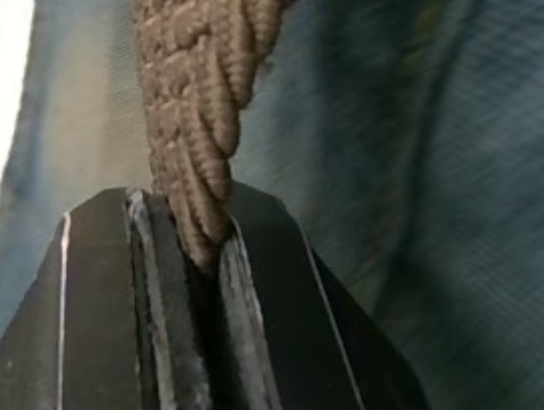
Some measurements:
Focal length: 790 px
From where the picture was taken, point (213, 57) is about 73 mm away.
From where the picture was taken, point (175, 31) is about 76 mm away.
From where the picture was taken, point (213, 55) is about 73 mm away.
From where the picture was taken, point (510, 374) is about 92 mm away.
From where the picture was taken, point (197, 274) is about 74 mm away.
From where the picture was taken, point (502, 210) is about 92 mm away.
